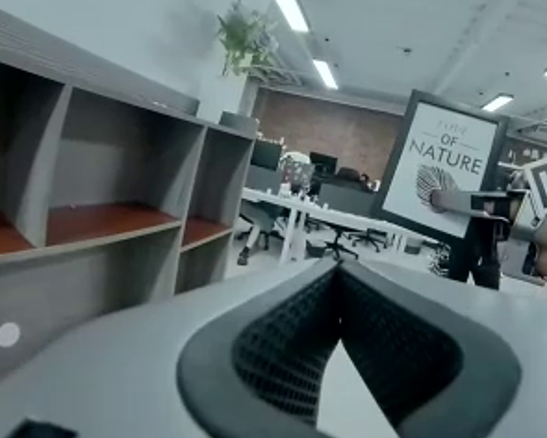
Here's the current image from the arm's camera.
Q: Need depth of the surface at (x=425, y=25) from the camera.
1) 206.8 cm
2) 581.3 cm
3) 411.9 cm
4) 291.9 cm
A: 1)
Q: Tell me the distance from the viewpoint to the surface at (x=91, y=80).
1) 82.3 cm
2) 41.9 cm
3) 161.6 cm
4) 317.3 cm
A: 2)
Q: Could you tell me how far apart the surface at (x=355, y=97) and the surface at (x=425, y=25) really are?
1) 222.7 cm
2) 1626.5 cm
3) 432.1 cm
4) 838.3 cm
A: 1)
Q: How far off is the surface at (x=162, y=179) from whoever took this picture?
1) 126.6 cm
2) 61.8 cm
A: 2)
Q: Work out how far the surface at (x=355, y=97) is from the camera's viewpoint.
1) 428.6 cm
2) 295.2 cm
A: 1)
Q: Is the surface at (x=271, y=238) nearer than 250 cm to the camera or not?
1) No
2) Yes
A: 1)
